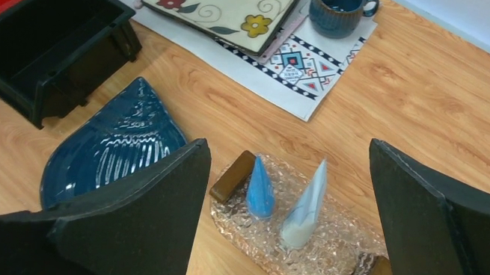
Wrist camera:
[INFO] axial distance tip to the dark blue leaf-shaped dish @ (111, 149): 4.9 inches
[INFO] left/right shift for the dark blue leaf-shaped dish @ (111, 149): left by 8.2 inches
